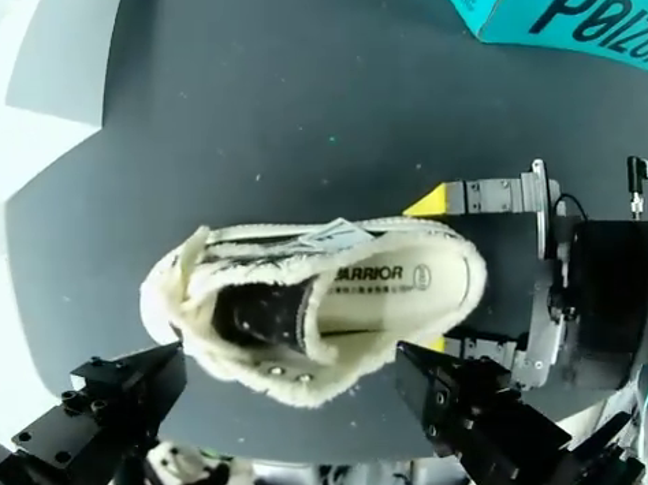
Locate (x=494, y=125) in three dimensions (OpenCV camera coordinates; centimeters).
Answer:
(14.6, -9.7, 19.8)

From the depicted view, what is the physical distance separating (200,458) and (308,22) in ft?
5.830

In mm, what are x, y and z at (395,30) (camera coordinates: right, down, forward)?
(70, -186, 201)

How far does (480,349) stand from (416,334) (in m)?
0.046

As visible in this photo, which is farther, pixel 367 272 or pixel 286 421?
pixel 286 421

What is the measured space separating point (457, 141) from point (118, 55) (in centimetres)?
39.2

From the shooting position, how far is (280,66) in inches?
8.54

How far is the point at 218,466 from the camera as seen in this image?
109.7 centimetres

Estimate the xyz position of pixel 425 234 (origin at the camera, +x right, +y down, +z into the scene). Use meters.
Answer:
(0.063, -0.005, 0.171)

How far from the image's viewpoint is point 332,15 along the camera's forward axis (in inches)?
8.10

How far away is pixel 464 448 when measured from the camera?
0.173ft

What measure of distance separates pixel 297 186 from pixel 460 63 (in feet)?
0.601

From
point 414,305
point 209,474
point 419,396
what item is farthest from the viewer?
point 209,474

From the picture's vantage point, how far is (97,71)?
22.5 centimetres

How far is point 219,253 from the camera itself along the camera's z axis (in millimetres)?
177

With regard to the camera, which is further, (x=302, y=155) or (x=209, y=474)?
(x=209, y=474)

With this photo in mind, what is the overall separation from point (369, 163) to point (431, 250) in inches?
3.22

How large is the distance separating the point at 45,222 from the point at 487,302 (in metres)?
0.546

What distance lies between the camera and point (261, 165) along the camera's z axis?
22.7cm

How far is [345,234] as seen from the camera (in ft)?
0.568

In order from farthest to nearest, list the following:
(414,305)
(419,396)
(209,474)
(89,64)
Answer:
(209,474) > (89,64) > (414,305) > (419,396)

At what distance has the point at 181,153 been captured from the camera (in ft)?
0.770

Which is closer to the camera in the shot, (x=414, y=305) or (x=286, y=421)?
(x=414, y=305)
